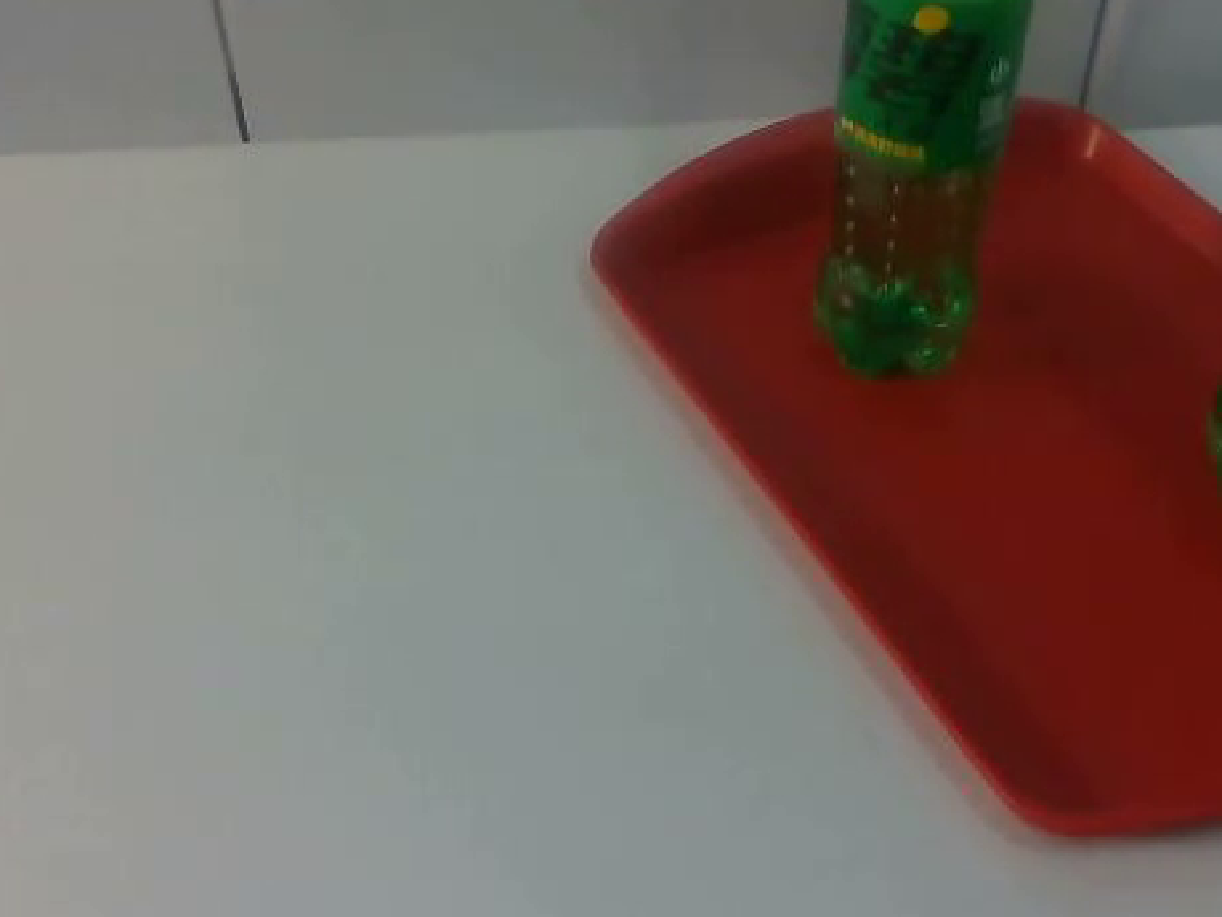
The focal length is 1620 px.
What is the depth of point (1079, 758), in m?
0.508
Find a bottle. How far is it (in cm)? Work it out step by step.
Pixel: (939, 11)
Opposite edges: (839, 146), (994, 166)
Apparent size = √((994 − 839)² + (166 − 146)²) = 156 px
Real size ≈ 5.4 cm
Distance from the camera = focal length × real size ÷ apparent size = 1620 × 5.4 ÷ 156 = 56.1 cm
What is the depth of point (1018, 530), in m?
0.577
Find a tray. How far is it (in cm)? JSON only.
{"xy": [1151, 655], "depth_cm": 53.8}
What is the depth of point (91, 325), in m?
0.651
